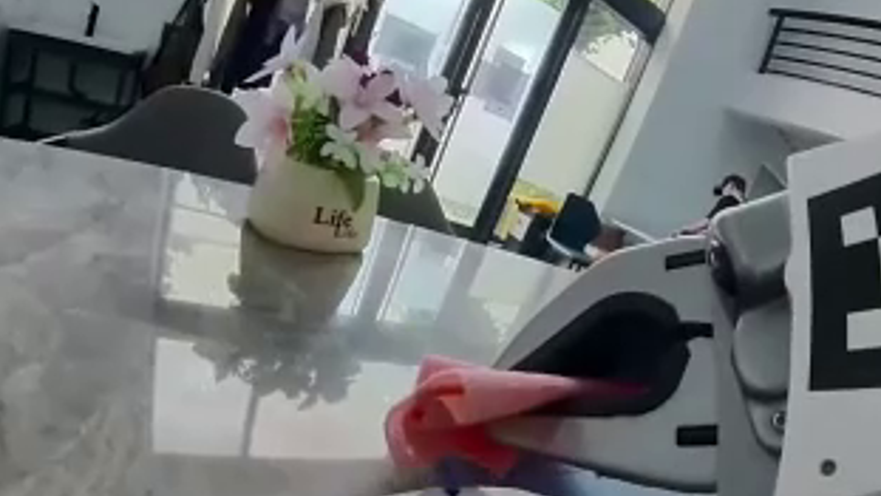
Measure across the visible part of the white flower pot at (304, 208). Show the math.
Real size ≈ 11.5 cm
Edge pixels: (254, 194), (372, 222)
Size in the image = sqrt((372 - 254)^2 + (222 - 194)^2) = 121 px
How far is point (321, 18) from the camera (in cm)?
216.7
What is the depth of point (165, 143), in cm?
84.0
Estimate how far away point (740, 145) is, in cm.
397.5
